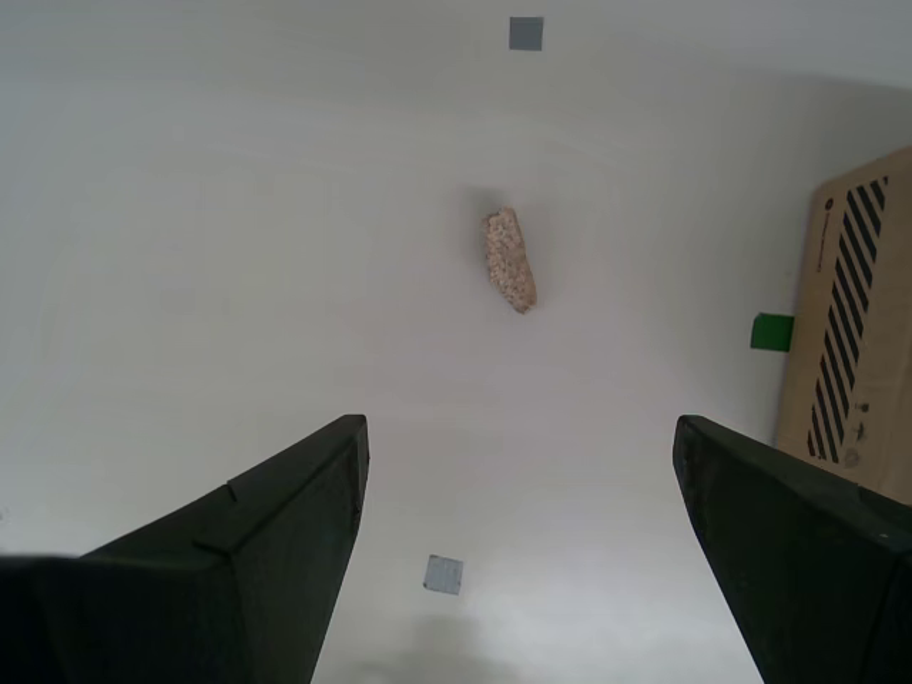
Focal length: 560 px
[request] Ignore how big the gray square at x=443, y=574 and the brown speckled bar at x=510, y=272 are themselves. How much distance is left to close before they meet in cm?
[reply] 17.7
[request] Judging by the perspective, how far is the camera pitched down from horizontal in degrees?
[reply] 87
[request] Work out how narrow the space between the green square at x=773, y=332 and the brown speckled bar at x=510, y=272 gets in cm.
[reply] 15.3
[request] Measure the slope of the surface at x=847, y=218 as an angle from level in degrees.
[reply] 88
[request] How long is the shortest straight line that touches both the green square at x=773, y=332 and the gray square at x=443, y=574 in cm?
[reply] 24.9
